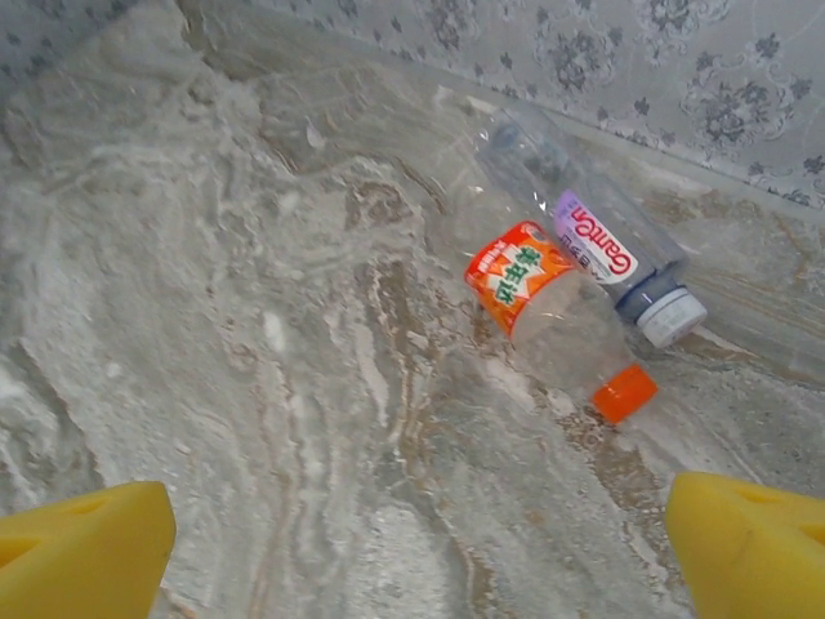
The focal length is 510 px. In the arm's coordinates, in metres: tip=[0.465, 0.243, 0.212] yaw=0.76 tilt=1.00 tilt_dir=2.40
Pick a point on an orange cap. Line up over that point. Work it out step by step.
Orange cap: at (632, 387)
Going straight down, the gripper lands at: (465, 574)
Error right in the picture ≈ 0.089 m
Error up in the picture ≈ 0.077 m
Picture right, in the arm's axes = (cos(yaw), sin(yaw)) = (cos(0.76), sin(0.76)) = (0.725, 0.689)
Picture up, in the arm's axes = (-sin(yaw), cos(yaw)) = (-0.689, 0.725)
Move = error right * picture right + error up * picture up = 0.089 * (0.725, 0.689) + 0.077 * (-0.689, 0.725) = (0.011, 0.117) m
New position = tip + move = (0.465, 0.243) + (0.011, 0.117) = (0.476, 0.360) m
Distance to move = sqrt(0.011^2 + 0.117^2) = 0.118 m
Lined up already (within 0.02 m)? 0.118 >= 0.02, so no
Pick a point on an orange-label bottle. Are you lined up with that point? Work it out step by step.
Orange-label bottle: at (522, 261)
Going straight down, the gripper lands at: (465, 574)
Error right in the picture ≈ 0.044 m
Error up in the picture ≈ 0.142 m
Picture right, in the arm's axes = (cos(yaw), sin(yaw)) = (cos(0.76), sin(0.76)) = (0.725, 0.689)
Picture up, in the arm's axes = (-sin(yaw), cos(yaw)) = (-0.689, 0.725)
Move = error right * picture right + error up * picture up = 0.044 * (0.725, 0.689) + 0.142 * (-0.689, 0.725) = (-0.066, 0.133) m
New position = tip + move = (0.465, 0.243) + (-0.066, 0.133) = (0.399, 0.376) m
Distance to move = sqrt((-0.066)^2 + 0.133^2) = 0.148 m
Lined up (within 0.02 m)? 0.148 >= 0.02, so no
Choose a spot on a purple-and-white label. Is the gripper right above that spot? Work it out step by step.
Purple-and-white label: at (588, 241)
Going straight down, the gripper lands at: (465, 574)
Error right in the picture ≈ 0.082 m
Error up in the picture ≈ 0.158 m
Picture right, in the arm's axes = (cos(yaw), sin(yaw)) = (cos(0.76), sin(0.76)) = (0.725, 0.689)
Picture up, in the arm's axes = (-sin(yaw), cos(yaw)) = (-0.689, 0.725)
Move = error right * picture right + error up * picture up = 0.082 * (0.725, 0.689) + 0.158 * (-0.689, 0.725) = (-0.049, 0.171) m
New position = tip + move = (0.465, 0.243) + (-0.049, 0.171) = (0.416, 0.414) m
Distance to move = sqrt((-0.049)^2 + 0.171^2) = 0.178 m
Lined up (within 0.02 m)? 0.178 >= 0.02, so no
